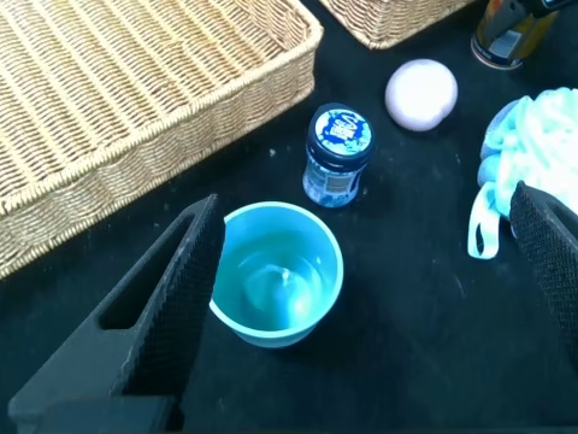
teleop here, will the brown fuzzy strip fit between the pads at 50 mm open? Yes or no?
no brown fuzzy strip in view
Is a pale pink ball in the frame? Yes or no?
yes
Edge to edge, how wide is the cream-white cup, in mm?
can't see any cream-white cup
The wicker basket at (101, 133) — depth, in mm?
333
